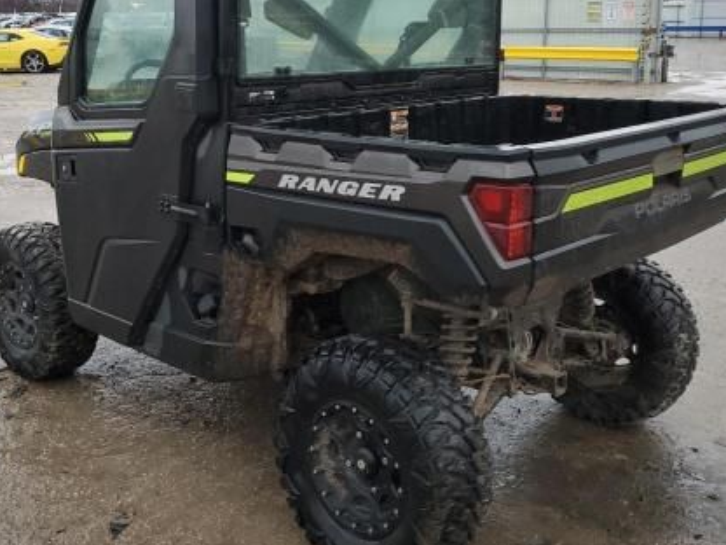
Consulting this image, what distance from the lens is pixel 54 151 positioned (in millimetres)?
3957

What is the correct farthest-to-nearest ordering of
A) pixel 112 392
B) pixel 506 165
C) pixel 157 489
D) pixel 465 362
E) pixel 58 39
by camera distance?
pixel 58 39 > pixel 112 392 > pixel 157 489 > pixel 465 362 > pixel 506 165

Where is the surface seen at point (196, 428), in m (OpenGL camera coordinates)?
(-0.76, -0.71, -4.09)

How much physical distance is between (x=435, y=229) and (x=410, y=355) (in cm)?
52

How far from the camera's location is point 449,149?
251 cm

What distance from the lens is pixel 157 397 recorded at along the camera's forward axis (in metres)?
4.43

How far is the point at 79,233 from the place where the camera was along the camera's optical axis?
12.8ft

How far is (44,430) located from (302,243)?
6.19 feet

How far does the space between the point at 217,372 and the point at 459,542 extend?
114 cm

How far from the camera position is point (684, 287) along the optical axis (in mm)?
5849

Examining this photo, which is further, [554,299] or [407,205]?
[554,299]

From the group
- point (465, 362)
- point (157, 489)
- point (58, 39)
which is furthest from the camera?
point (58, 39)

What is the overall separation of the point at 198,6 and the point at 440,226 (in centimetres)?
124

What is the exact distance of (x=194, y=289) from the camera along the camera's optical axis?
3.45 meters

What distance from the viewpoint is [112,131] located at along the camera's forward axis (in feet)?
11.7

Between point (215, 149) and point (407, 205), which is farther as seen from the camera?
point (215, 149)

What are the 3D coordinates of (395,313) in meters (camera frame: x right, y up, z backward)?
(0.12, -0.14, -3.14)

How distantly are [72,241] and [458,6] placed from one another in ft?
6.69

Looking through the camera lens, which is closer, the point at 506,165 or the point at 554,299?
the point at 506,165

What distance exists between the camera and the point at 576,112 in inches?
163

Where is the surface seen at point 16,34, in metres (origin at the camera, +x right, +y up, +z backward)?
(-10.45, 7.19, -26.53)

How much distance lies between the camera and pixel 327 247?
288 centimetres

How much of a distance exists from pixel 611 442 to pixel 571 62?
18.3 meters
